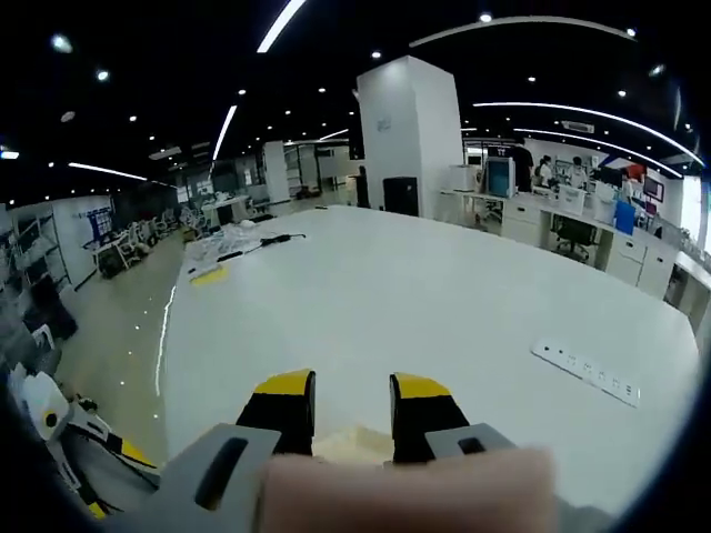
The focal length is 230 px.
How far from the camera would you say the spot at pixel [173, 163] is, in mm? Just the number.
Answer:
4536
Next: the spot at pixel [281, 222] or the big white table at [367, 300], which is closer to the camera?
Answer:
big white table at [367, 300]
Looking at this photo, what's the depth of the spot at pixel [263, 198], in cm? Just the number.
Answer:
579.1
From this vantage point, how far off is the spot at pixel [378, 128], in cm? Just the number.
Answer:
278.8
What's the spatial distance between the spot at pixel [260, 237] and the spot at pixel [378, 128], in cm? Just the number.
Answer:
256.3
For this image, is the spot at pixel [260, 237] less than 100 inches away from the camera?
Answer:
Yes.
